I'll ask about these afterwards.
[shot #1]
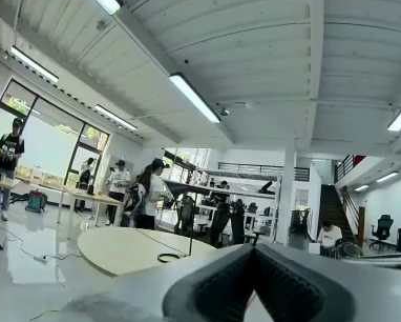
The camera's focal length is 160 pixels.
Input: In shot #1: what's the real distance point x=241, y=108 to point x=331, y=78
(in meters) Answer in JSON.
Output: {"answer_m": 1.42}
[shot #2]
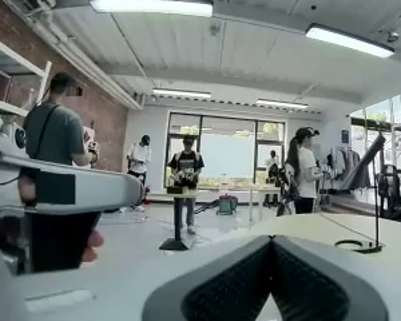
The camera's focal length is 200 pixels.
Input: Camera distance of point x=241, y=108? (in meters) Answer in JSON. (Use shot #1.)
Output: {"answer_m": 2.45}
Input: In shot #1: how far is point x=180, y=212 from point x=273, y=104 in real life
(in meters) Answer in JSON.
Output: {"answer_m": 2.19}
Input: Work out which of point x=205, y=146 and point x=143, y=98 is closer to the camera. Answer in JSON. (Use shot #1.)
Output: {"answer": "point x=143, y=98"}
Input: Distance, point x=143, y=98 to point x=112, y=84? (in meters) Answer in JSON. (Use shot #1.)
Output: {"answer_m": 0.60}
